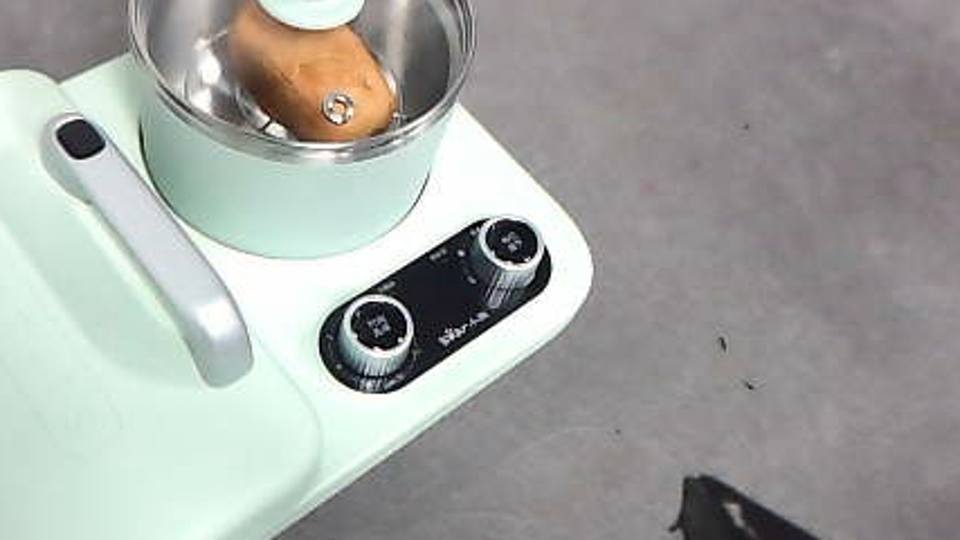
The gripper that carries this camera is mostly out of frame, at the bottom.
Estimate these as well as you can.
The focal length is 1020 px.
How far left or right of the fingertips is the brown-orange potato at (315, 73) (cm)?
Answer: 0.9 cm left.
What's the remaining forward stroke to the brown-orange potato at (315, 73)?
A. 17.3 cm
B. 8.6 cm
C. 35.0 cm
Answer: C. 35.0 cm
